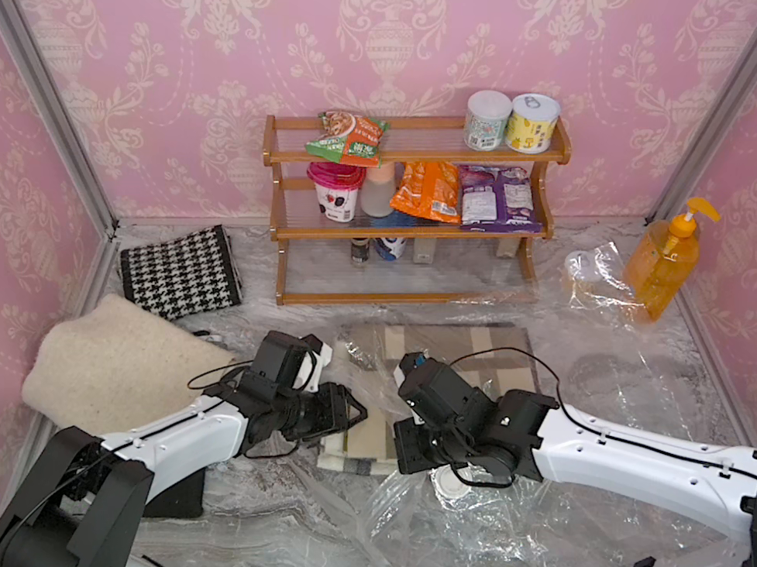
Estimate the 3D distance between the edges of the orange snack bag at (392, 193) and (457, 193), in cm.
12.3
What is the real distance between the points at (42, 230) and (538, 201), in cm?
88.6
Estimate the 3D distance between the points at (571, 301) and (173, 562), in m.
0.785
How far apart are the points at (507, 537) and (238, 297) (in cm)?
60.0
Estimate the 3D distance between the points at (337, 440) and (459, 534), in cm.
22.1
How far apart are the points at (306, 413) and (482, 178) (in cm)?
54.3
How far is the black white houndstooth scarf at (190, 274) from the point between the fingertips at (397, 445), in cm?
51.5
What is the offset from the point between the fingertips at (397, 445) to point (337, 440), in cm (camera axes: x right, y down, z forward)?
-8.7, 1.0, 6.3
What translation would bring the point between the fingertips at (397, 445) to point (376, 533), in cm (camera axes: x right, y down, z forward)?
-3.4, 7.9, -10.2
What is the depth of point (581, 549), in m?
0.813
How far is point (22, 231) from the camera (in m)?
0.964
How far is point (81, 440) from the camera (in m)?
0.483
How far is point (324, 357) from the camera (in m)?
0.857
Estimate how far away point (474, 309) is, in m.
1.070
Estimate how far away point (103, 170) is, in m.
1.167
